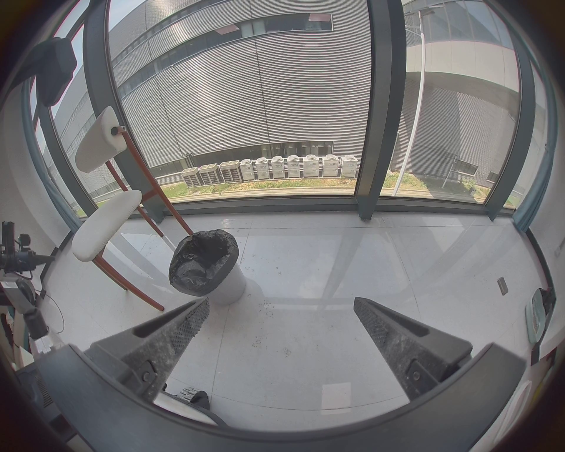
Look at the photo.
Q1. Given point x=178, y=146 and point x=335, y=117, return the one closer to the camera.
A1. Point x=335, y=117, by the look of it.

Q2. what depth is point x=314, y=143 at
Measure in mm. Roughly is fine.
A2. 722 millimetres or so.

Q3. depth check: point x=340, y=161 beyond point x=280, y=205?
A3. no

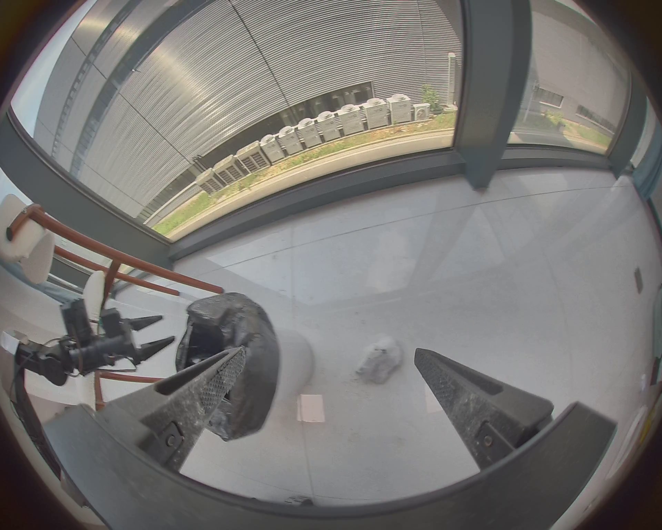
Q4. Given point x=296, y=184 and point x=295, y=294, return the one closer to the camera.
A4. Point x=295, y=294, by the look of it.

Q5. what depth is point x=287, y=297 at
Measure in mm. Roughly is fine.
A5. 534 millimetres or so.

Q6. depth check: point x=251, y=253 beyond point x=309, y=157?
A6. yes

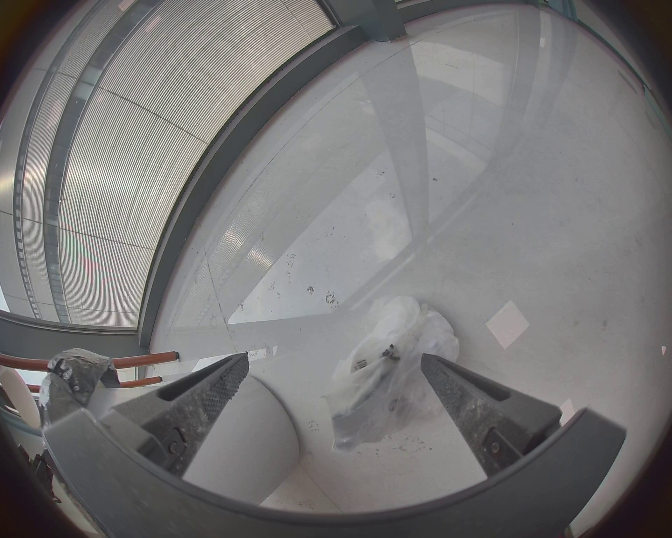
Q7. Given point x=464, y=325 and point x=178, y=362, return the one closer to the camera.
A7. Point x=464, y=325, by the look of it.

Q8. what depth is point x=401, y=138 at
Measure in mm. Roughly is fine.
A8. 190 millimetres or so.

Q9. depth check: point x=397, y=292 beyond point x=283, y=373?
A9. no

